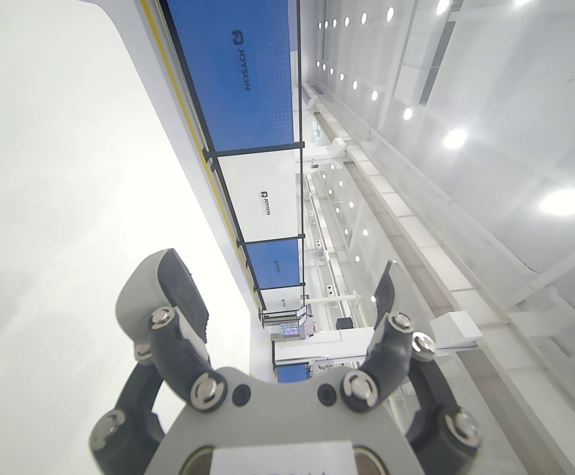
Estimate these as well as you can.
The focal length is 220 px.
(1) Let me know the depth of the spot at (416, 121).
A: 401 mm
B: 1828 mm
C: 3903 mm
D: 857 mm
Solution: C
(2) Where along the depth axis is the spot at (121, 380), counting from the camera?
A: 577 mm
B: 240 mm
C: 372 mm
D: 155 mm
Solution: B
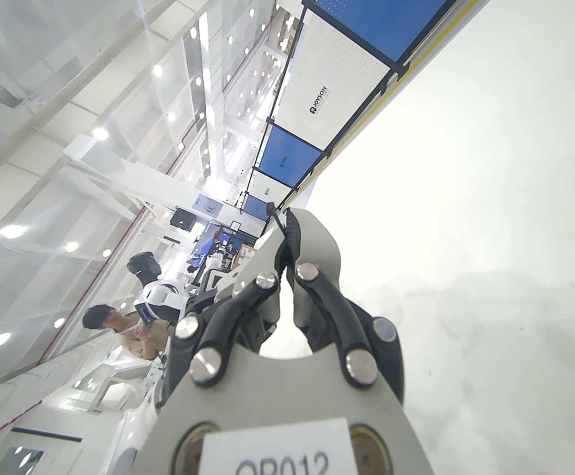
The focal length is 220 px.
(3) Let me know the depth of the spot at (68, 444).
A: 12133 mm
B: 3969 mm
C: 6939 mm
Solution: B
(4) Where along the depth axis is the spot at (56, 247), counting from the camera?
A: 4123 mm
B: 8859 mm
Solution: A
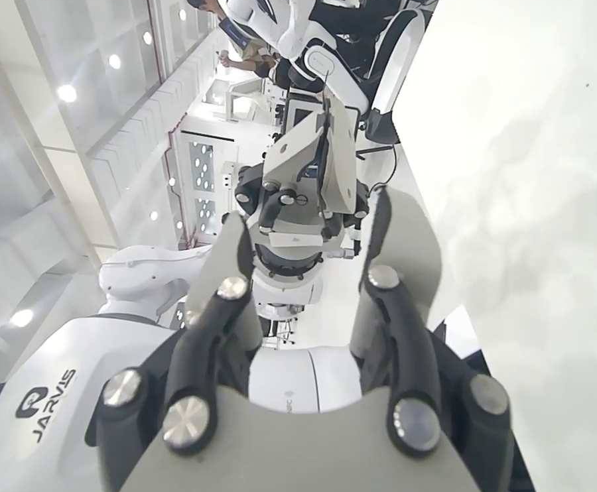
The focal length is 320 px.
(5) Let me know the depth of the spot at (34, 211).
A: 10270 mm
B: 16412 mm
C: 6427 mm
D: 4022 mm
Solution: D
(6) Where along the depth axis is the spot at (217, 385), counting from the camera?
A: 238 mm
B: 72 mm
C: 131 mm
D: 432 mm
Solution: B
